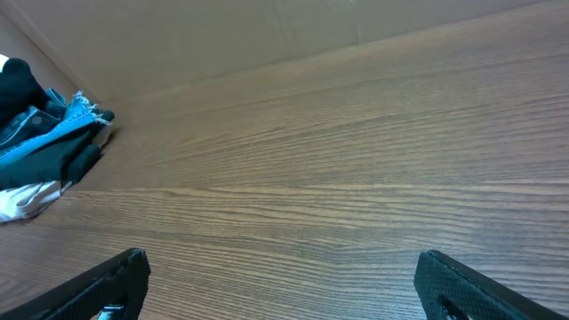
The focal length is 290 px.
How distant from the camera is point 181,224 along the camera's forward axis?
36.1cm

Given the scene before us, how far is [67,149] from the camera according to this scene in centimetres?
54.5

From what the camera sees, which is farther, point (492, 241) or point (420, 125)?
point (420, 125)

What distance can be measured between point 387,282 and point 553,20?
0.460m

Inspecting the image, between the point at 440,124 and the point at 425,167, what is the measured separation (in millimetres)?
71

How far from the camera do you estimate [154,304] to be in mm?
286

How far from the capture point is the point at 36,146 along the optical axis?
21.22 inches

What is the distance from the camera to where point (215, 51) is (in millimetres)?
684

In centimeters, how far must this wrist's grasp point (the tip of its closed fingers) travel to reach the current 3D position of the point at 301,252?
18.7

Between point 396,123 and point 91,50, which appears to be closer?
point 396,123

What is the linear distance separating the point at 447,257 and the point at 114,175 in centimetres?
56.3

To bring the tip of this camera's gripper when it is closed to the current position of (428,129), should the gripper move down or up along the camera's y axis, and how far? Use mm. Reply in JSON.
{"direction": "up", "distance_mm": 69}

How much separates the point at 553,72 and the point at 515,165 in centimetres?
16.3

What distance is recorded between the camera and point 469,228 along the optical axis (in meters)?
0.235

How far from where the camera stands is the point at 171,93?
754 mm

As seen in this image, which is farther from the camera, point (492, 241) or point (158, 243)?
point (158, 243)

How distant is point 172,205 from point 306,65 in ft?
1.235

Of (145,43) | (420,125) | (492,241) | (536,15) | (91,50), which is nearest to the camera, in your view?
(492,241)

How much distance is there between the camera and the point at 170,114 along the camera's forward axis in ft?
2.129

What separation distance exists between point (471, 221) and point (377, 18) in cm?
43.6

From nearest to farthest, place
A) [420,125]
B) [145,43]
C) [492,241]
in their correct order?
[492,241] < [420,125] < [145,43]

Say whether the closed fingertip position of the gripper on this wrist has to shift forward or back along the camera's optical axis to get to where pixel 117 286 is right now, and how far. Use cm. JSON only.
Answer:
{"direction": "back", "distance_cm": 1.7}

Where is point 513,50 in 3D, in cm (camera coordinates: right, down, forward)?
(31.5, -14.8, 38.9)

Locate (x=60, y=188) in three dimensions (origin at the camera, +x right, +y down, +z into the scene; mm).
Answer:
(-417, 55, 536)

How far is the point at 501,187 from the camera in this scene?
0.824 ft

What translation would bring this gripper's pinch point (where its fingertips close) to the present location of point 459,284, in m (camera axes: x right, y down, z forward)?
(0.046, -0.003, -0.022)

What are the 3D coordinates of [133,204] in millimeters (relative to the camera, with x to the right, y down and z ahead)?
(-223, 68, 433)
